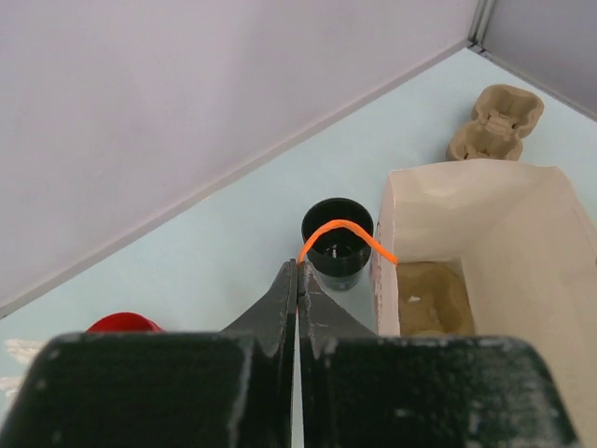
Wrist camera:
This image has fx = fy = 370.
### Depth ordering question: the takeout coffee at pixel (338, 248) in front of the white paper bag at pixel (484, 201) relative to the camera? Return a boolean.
False

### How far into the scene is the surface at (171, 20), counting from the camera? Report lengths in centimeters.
46.7 centimeters

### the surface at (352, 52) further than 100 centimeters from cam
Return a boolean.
False

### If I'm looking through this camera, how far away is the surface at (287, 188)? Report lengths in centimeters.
67.4 centimeters

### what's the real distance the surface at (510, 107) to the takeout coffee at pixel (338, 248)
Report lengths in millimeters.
432 millimeters

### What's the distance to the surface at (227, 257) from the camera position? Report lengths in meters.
0.614 meters

